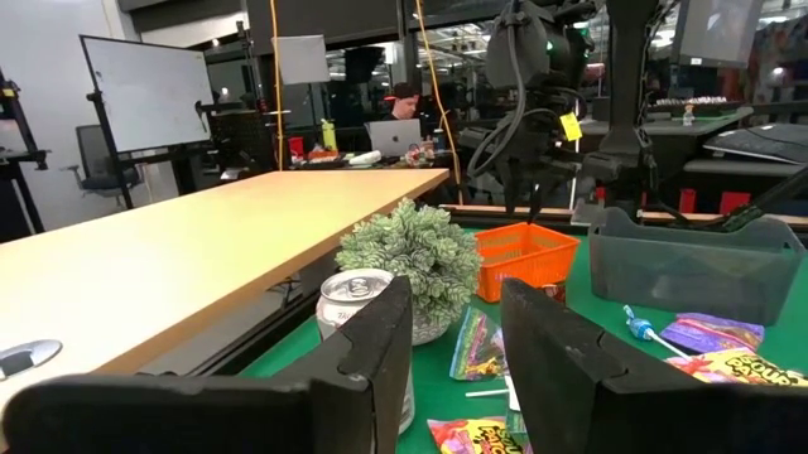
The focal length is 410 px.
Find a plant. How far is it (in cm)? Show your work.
Location: (408, 244)
Opposite edges: (364, 222), (475, 289)
Apparent size = √((475 - 364)² + (289 - 222)²) = 130 px
True size ≈ 13.1 cm
Depth = focal length · true size / apparent size = 410 · 13.1 / 130 = 41.3 cm
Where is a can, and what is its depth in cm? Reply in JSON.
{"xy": [351, 288], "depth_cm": 29.6}
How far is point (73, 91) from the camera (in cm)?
354.0
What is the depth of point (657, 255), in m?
0.443
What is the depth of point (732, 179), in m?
0.881
